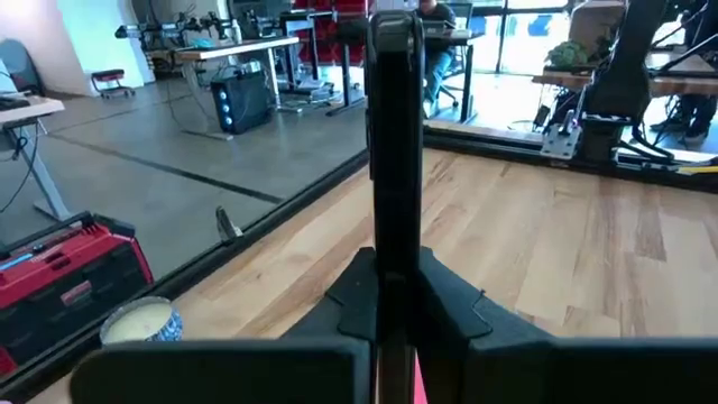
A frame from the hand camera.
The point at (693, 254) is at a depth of 42.4 cm.
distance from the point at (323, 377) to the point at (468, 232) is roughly 46.3 cm
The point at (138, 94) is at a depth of 519.2 cm.
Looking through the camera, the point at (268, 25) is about 379.7 cm away.
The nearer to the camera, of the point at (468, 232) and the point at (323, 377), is the point at (323, 377).
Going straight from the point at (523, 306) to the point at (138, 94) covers 613.8 cm.
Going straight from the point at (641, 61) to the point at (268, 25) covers 394.5 cm.
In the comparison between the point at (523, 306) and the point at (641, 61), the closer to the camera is the point at (523, 306).
